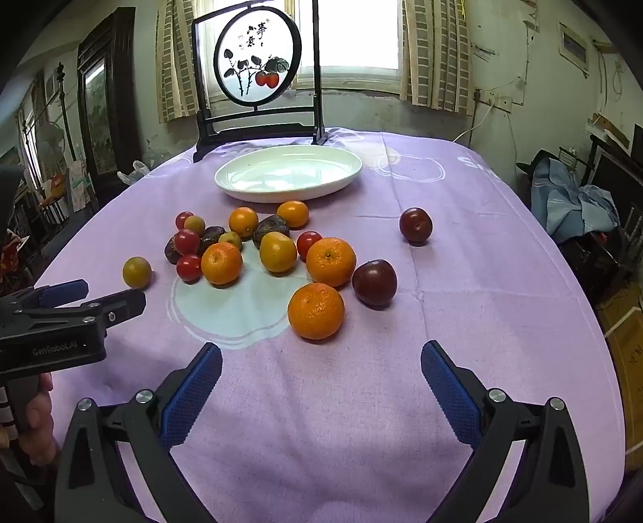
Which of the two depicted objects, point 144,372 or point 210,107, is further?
point 210,107

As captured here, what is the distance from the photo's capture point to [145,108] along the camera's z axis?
1035mm

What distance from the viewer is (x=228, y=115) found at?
54.8cm

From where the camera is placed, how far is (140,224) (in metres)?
0.34

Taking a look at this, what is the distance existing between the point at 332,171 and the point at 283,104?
93.2cm

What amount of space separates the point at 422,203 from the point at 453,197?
2.80 inches

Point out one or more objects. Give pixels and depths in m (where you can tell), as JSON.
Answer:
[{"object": "mandarin", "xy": [316, 311], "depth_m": 0.177}, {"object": "round screen", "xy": [257, 56]}, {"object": "dark plum", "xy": [374, 282], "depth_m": 0.198}, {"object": "purple cloth", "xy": [462, 282], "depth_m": 0.227}, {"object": "white dish", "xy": [289, 170], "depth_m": 0.444}]

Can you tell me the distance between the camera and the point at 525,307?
0.20 metres

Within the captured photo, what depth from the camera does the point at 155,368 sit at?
0.546ft

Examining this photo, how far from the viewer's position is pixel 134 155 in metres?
1.18

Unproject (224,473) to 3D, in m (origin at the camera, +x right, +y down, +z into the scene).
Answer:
(-0.064, 0.130, 0.113)

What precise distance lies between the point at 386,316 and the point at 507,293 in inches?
5.68

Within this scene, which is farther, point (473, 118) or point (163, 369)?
point (473, 118)

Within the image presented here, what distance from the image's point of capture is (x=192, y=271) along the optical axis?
0.762 feet

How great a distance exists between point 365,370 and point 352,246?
5.85 inches

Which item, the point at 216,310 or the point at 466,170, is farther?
the point at 466,170

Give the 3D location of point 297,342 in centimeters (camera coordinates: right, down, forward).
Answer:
(-2.0, 5.3, 19.0)

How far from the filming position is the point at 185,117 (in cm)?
109.9
